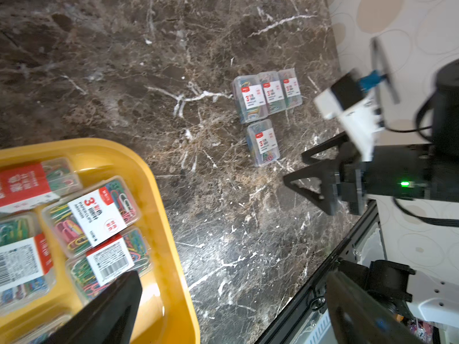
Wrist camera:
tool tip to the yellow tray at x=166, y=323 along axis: 6.7 cm
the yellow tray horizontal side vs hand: left
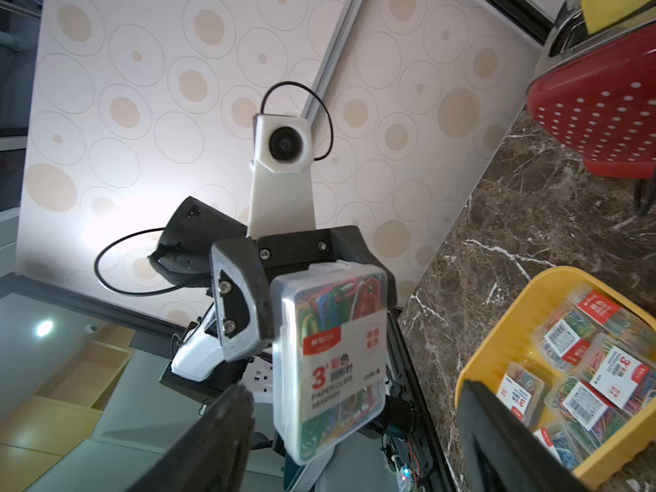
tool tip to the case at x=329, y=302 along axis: 2.9 cm
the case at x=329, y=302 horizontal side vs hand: left
